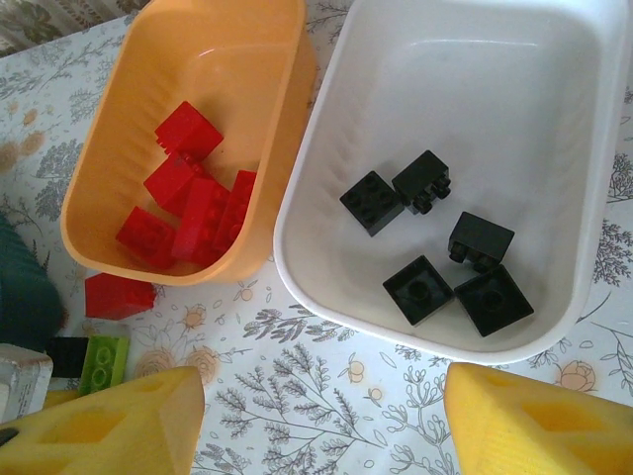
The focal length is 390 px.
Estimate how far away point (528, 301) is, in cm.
23.3
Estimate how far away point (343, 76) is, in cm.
26.2
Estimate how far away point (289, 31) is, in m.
0.326
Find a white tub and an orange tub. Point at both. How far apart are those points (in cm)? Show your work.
White tub: pixel (475, 89), depth ≈ 28.4 cm
Orange tub: pixel (227, 59), depth ≈ 36.3 cm
Gap across the image ≈ 21.0 cm
Depth gap = 36.3 - 28.4 = 7.9 cm
Total distance = √(gap across the image² + depth gap²) = √(21.0² + 7.9²) = 22.4 cm
